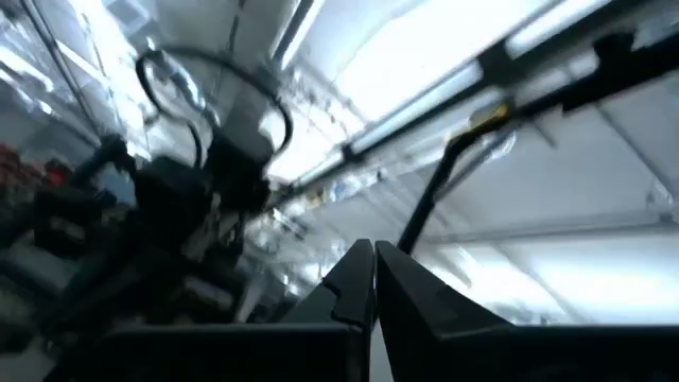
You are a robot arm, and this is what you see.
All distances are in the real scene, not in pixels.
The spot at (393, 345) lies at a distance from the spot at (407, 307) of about 1.9 centimeters.
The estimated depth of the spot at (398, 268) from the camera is 8.4 centimeters.
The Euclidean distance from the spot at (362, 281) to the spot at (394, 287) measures 0.8 centimeters.
